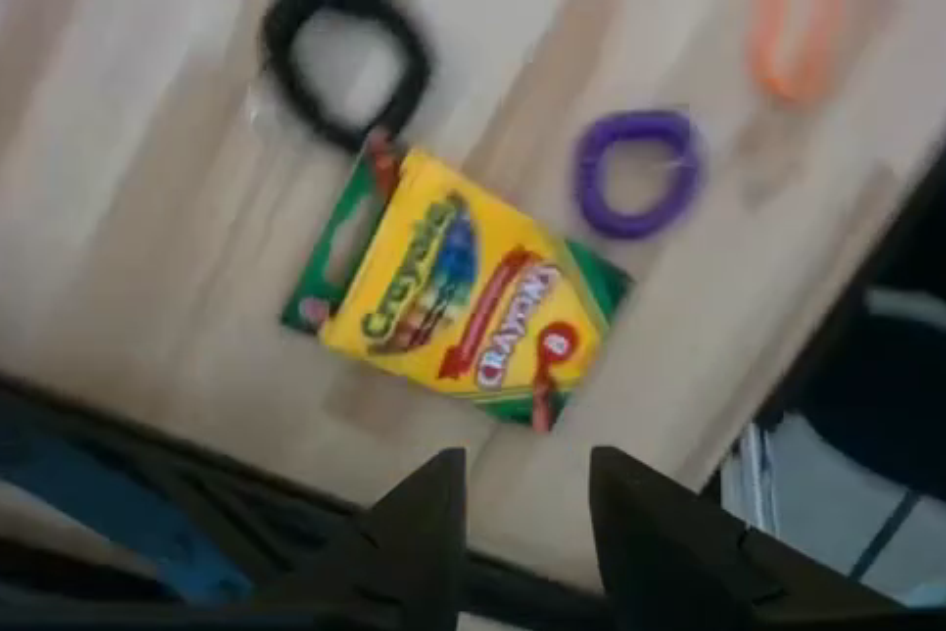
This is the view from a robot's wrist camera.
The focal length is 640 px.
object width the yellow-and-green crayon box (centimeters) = 6.8
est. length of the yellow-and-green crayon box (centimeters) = 11.1
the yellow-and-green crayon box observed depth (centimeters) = 22.2
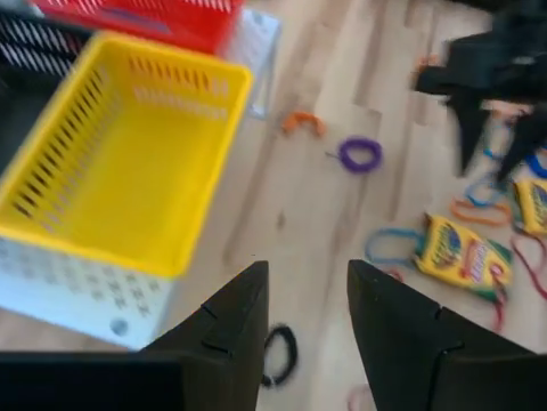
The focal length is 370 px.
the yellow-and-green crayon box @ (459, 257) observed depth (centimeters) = 40.6
